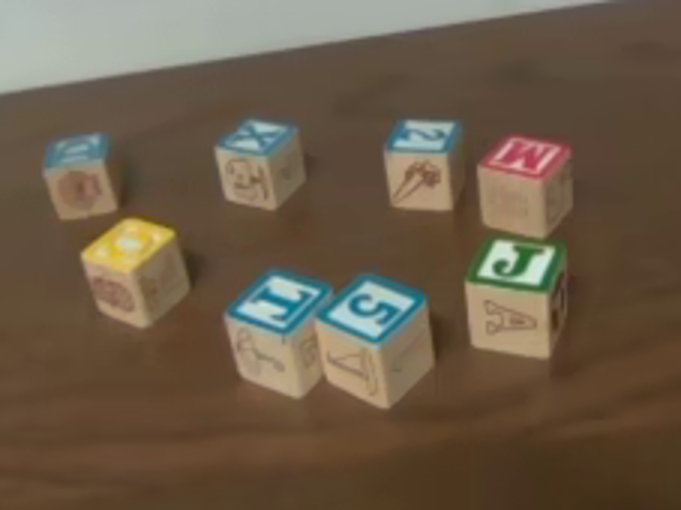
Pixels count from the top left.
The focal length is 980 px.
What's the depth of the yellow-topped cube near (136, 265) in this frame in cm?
38.5 centimeters

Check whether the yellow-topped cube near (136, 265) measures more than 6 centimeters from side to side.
no

